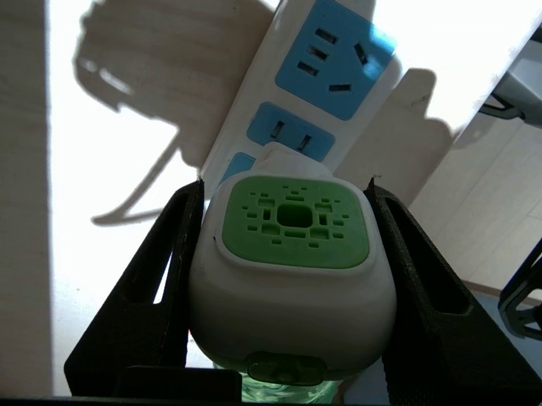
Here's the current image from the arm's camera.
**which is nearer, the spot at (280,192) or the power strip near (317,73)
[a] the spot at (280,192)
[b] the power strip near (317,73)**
[a] the spot at (280,192)

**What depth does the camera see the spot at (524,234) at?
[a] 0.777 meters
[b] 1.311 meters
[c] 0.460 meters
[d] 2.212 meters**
[b] 1.311 meters

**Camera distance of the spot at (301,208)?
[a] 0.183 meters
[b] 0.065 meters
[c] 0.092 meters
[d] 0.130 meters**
[c] 0.092 meters

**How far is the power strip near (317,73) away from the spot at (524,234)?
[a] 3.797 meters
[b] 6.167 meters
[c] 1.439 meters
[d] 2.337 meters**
[c] 1.439 meters

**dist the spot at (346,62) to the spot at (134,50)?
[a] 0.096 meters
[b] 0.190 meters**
[a] 0.096 meters

